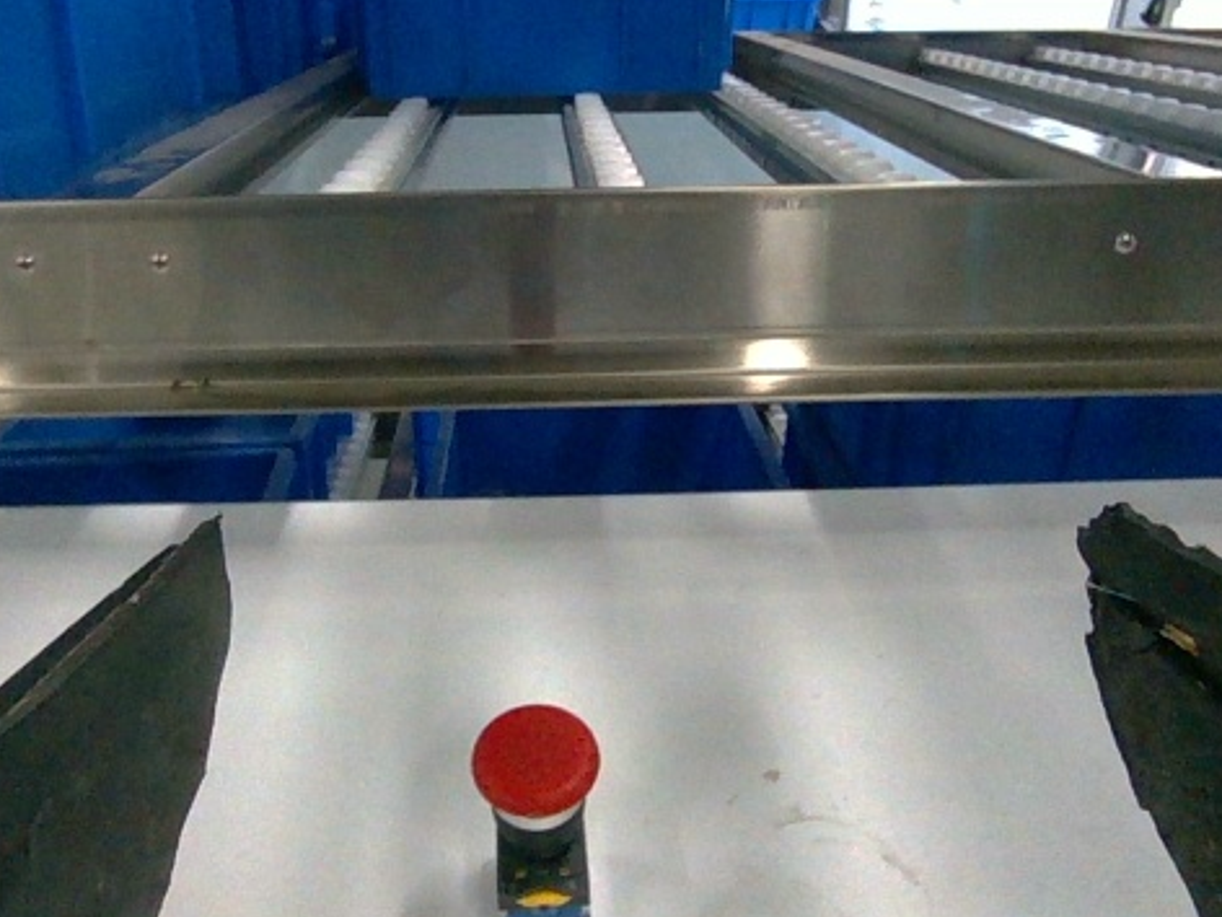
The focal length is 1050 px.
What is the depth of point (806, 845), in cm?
36.4
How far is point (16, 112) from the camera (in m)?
0.492
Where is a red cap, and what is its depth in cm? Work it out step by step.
Pixel: (534, 752)
Opposite edges: (472, 761), (599, 761)
Apparent size = 599 - 472 = 127 px
True size ≈ 3.7 cm
Distance = focal length * true size / apparent size = 1050 * 3.7 / 127 = 30.6 cm
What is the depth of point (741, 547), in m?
0.499
